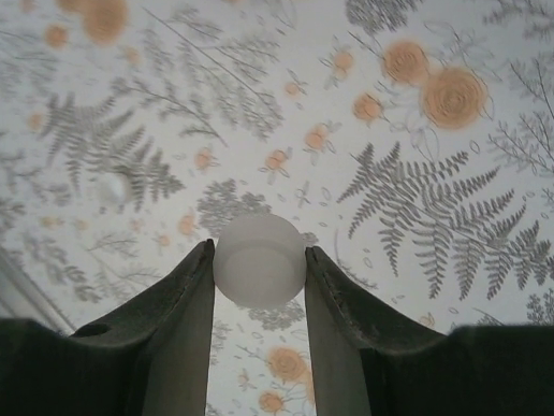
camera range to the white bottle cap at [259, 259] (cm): 13.8
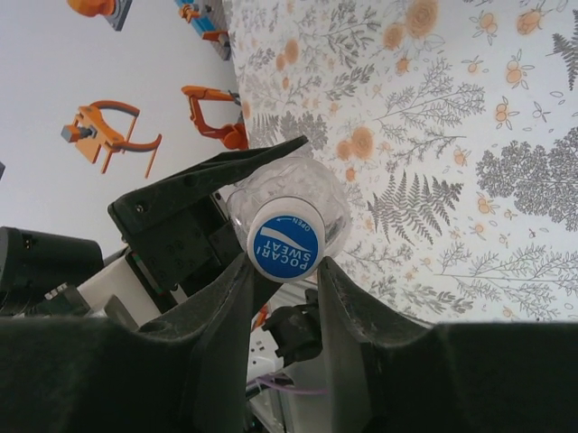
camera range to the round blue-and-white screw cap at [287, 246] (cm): 14.3
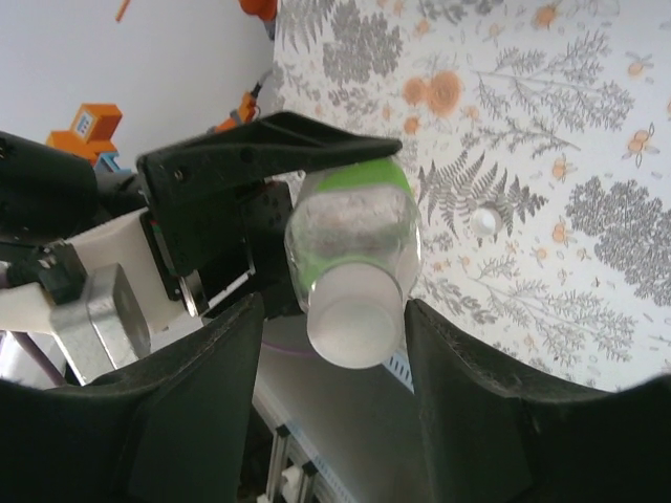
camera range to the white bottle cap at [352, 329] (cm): 13.2
